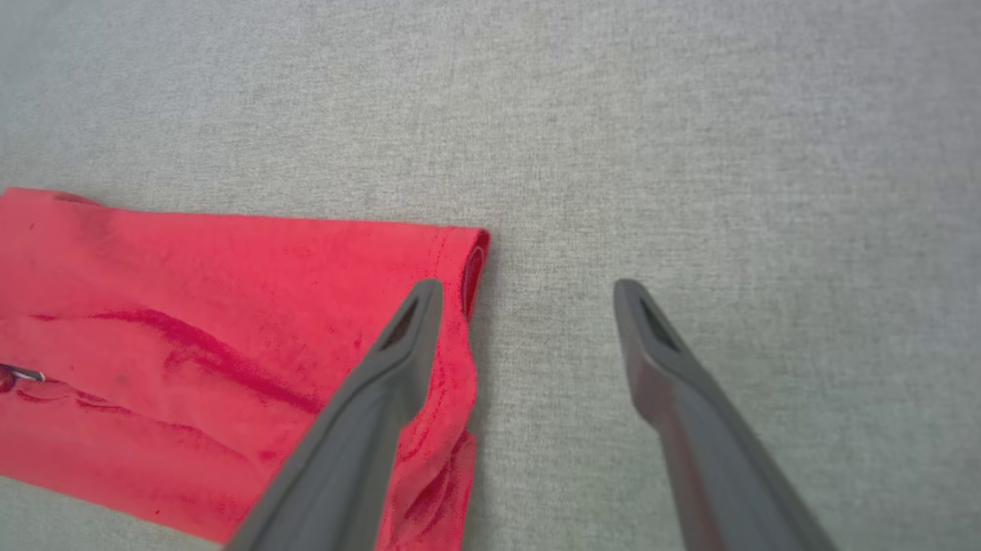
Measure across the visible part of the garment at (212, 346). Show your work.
Actual size: about 13.4 cm
Opposite edges: (196, 536), (224, 216)
Size in the image = sqrt((224 - 196)^2 + (536 - 216)^2) = 321 px
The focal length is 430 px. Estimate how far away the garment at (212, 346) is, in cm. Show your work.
Depth = focal length * actual size / size in the image = 430 * 13.4 / 321 = 18.0 cm
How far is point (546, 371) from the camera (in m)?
0.151
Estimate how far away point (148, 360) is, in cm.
18.0
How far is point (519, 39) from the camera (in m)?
0.184
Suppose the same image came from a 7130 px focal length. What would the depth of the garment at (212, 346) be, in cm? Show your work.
Depth = focal length * actual size / size in the image = 7130 * 13.4 / 321 = 297.6 cm
